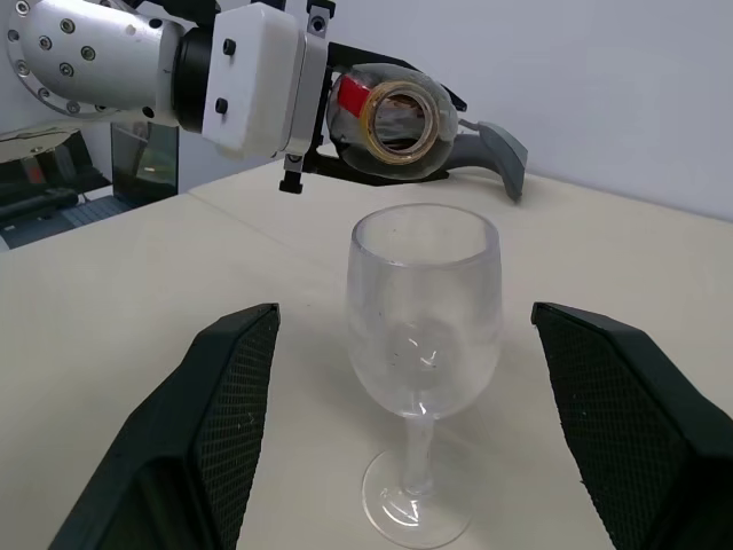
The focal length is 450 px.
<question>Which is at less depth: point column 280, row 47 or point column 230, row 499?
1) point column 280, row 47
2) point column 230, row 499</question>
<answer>2</answer>
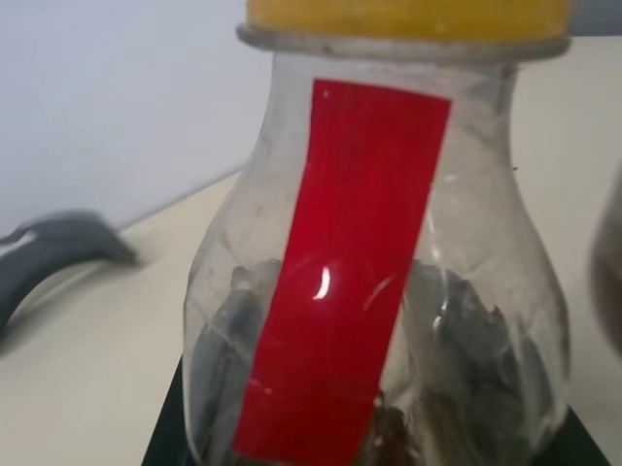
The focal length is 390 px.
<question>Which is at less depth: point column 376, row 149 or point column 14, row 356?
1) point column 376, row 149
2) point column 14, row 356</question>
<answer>1</answer>
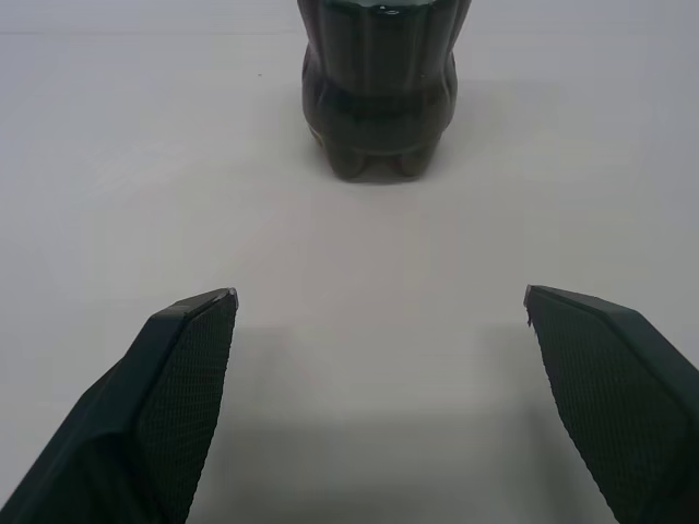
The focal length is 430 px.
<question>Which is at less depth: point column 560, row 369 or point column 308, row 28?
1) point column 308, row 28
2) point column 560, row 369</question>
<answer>2</answer>
